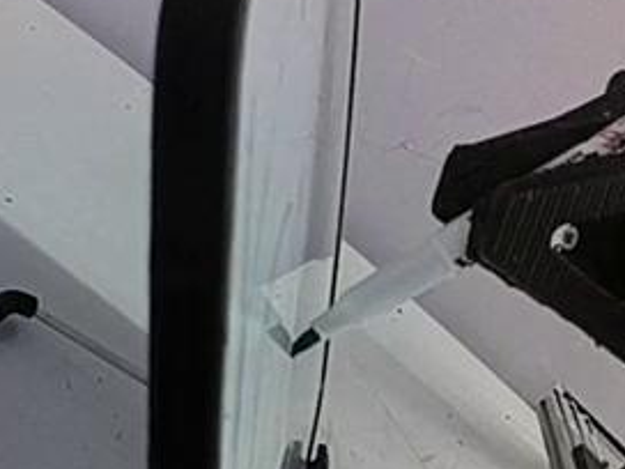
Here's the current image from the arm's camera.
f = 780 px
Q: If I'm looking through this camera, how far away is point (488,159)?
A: 16.5 cm
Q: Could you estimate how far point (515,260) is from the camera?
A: 15.4 cm
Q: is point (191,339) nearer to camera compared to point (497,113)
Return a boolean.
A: true
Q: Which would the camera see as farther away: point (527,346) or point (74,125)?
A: point (527,346)
